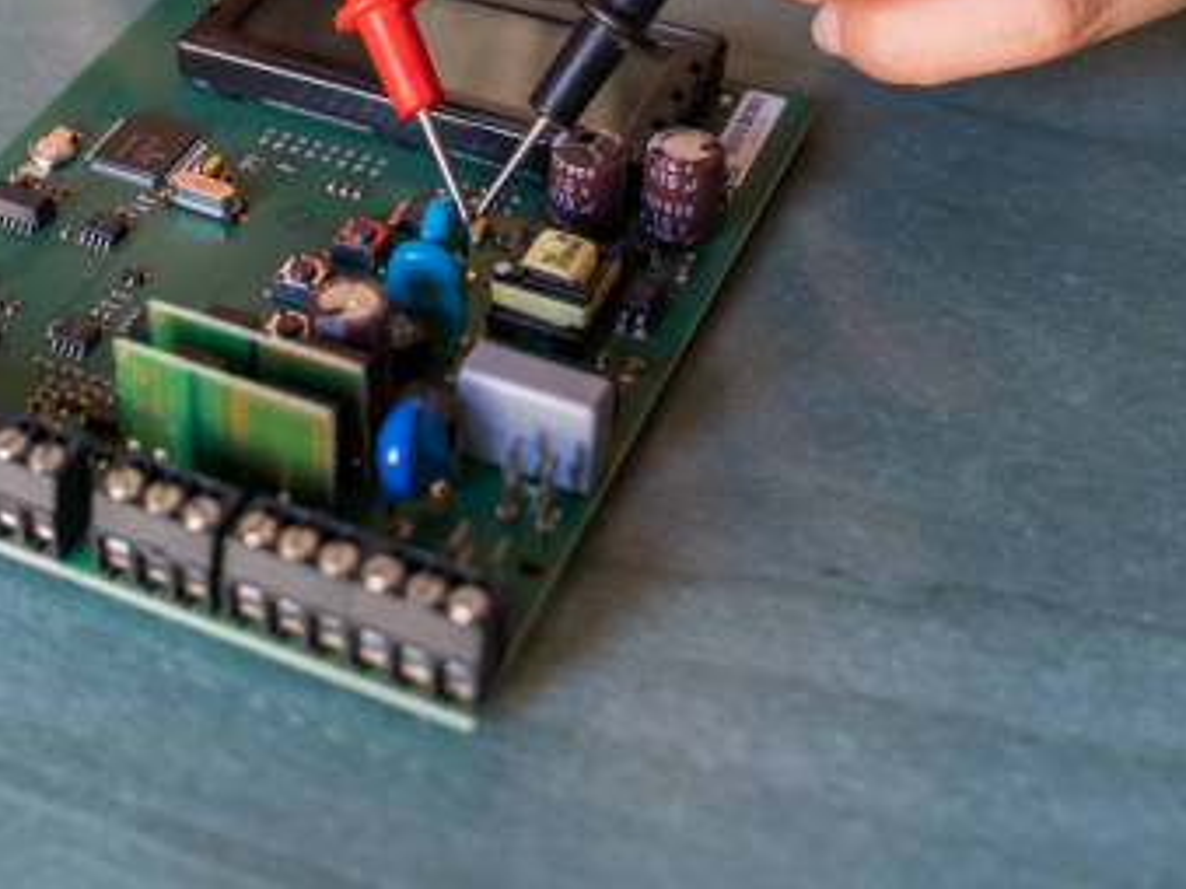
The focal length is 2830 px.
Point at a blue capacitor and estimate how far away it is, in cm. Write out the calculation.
Position in the image: (432, 267)
Edge pixels: (428, 313), (439, 197)
Size in pixels = √((439 − 428)² + (313 − 197)²) = 117 px
Actual size ≈ 1.5 cm
Depth = focal length × actual size / size in pixels = 2830 × 1.5 / 117 = 36.3 cm
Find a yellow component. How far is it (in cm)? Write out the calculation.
Position in the image: (558, 281)
Edge pixels: (491, 299), (620, 267)
Size in pixels = √((620 − 491)² + (299 − 267)²) = 133 px
Actual size ≈ 1.7 cm
Depth = focal length × actual size / size in pixels = 2830 × 1.7 / 133 = 36.2 cm
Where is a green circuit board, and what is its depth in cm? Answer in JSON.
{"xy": [236, 285], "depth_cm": 38.5}
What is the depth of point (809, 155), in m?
0.417
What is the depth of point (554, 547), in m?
0.351
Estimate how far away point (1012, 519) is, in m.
0.359
